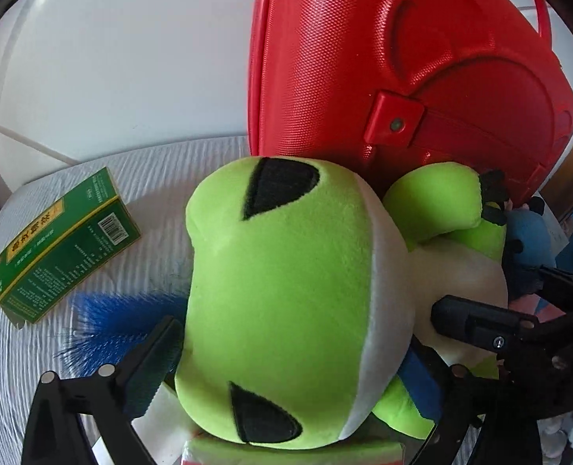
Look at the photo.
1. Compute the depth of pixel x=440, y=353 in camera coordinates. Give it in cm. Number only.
8.4
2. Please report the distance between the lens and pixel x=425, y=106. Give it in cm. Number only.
8.9
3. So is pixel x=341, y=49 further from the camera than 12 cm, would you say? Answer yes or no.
No
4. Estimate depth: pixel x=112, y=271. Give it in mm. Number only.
163
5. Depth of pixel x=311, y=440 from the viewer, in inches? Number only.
2.3
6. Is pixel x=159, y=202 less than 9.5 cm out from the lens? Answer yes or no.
No
